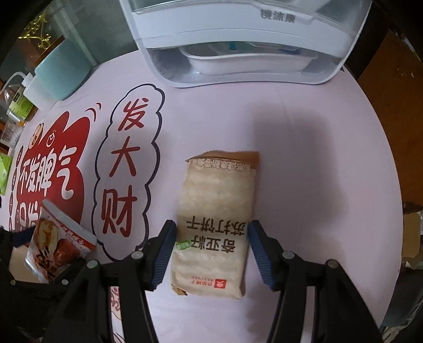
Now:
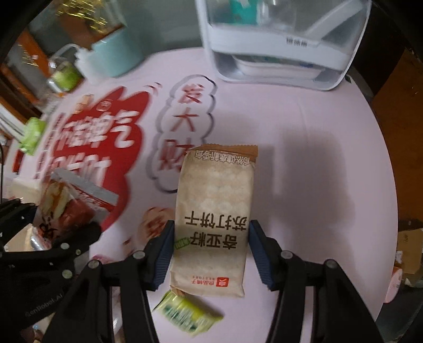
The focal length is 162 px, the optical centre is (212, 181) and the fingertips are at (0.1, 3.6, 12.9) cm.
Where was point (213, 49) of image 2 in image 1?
[147, 47]
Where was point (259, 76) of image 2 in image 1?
[224, 73]
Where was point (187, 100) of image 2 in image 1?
[128, 124]
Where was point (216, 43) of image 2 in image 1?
[149, 36]
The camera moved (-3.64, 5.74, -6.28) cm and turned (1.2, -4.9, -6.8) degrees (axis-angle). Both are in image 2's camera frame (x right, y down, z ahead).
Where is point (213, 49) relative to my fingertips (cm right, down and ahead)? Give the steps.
In image 1: (147, 47)
Lens distortion: too large to triangulate
Depth ~ 17.6 cm
Right of the camera ~ 0.2 cm
Down from the camera ~ -18.9 cm
From the fingertips = (right, down, depth) - fingertips = (0.2, -18.9, 17.6) - (0.1, 3.6, 12.9) = (0.1, -22.5, 4.7) cm
Would closing now pinch that exact spot? no
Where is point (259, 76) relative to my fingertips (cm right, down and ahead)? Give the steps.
In image 1: (224, 73)
Lens distortion: too large to triangulate
Depth ~ 21.9 cm
Right of the camera ~ 7.8 cm
Down from the camera ~ -17.4 cm
From the fingertips = (right, down, depth) - fingertips = (7.8, -17.4, 21.9) - (0.1, 3.6, 12.9) = (7.7, -21.0, 9.0) cm
Would closing now pinch that exact spot? no
